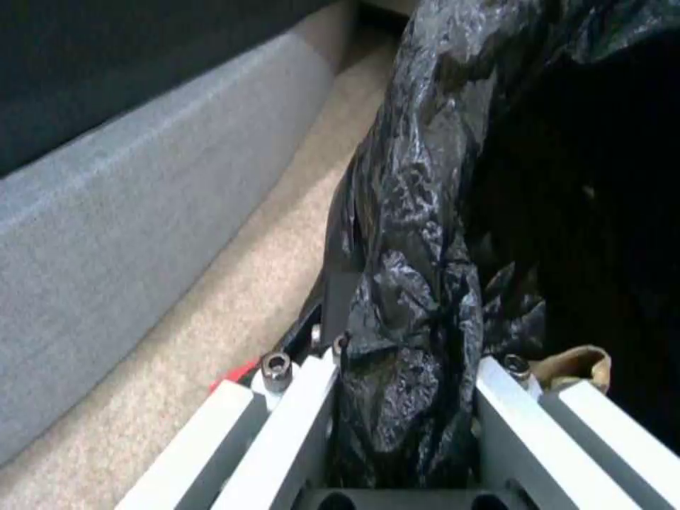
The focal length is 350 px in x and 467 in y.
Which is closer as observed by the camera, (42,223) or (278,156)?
(42,223)

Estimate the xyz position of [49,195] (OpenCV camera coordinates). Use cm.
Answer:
(-24.7, -3.9, 29.0)

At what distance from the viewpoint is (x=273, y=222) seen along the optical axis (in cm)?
54.6

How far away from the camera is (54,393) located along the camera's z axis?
13.52 inches

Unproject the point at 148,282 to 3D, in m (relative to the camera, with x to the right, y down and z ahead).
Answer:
(-0.223, 0.022, 0.400)

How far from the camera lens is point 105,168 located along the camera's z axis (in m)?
0.32

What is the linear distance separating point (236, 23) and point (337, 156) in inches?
10.84

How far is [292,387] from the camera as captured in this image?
87mm

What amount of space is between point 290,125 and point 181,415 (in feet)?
1.26

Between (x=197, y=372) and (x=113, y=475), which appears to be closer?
(x=113, y=475)

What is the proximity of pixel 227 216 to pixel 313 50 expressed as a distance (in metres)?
0.30

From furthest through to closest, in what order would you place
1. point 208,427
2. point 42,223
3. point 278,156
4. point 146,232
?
point 278,156 > point 146,232 > point 42,223 > point 208,427

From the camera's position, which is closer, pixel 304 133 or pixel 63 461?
pixel 63 461

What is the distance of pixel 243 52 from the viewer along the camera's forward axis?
45.1 cm

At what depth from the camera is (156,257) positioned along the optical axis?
0.40 m

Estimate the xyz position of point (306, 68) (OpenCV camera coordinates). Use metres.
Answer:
(-0.062, -0.252, 0.613)

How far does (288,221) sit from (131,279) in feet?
0.76

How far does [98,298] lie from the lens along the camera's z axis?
0.35m

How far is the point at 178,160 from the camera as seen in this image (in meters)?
0.39

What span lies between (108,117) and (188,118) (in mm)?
77

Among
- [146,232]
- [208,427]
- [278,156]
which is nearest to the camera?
[208,427]

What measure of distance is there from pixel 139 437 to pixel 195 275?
0.17m

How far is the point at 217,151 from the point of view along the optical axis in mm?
442
